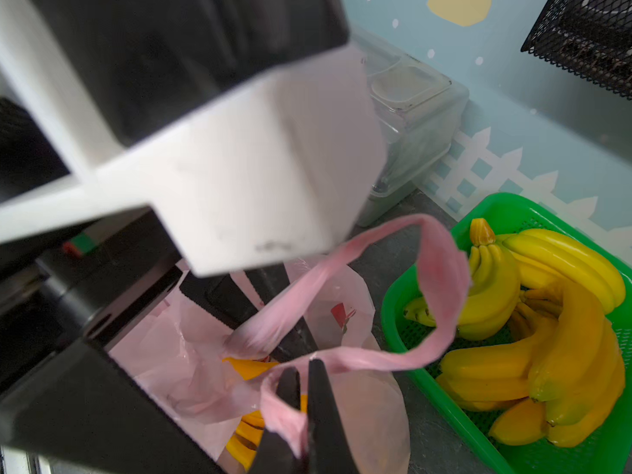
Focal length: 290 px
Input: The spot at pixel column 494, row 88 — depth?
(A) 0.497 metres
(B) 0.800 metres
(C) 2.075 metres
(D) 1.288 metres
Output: (A) 0.497 metres
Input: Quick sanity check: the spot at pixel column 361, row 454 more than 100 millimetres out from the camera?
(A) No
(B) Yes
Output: (B) Yes
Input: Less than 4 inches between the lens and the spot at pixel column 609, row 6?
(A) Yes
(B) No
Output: (B) No
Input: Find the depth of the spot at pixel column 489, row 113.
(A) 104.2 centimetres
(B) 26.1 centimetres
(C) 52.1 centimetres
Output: (C) 52.1 centimetres
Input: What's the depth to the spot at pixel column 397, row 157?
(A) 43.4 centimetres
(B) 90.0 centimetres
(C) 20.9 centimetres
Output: (A) 43.4 centimetres
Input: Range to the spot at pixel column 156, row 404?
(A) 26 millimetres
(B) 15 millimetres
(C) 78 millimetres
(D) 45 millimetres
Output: (C) 78 millimetres
